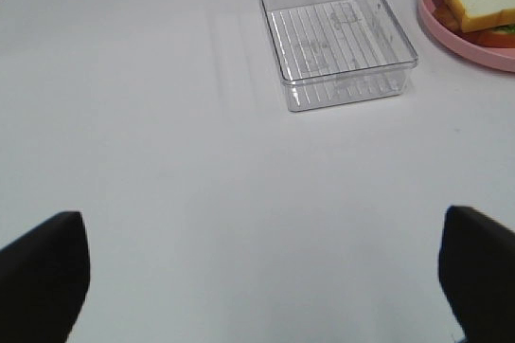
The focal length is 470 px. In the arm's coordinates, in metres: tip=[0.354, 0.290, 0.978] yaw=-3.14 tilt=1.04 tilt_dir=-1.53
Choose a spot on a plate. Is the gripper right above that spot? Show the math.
Plate: at (507, 59)
Spot straight below the gripper: below the image
Offset right in the image: about 0.238 m
Offset up in the image: about 0.295 m
Image right, in the arm's axes = (cos(yaw), sin(yaw)) = (cos(-3.14), sin(-3.14)) = (-1.000, -0.002)
Image up, in the arm's axes = (-sin(yaw), cos(yaw)) = (0.002, -1.000)
Move = offset right * image right + offset up * image up = 0.238 * (-1.000, -0.002) + 0.295 * (0.002, -1.000) = (-0.237, -0.295) m
Goal = tip + move = (0.354, 0.290) + (-0.237, -0.295) = (0.117, -0.005) m
Distance to move = sqrt((-0.237)^2 + (-0.295)^2) = 0.378 m
Lined up (within 0.02 m)? 0.378 >= 0.02, so no
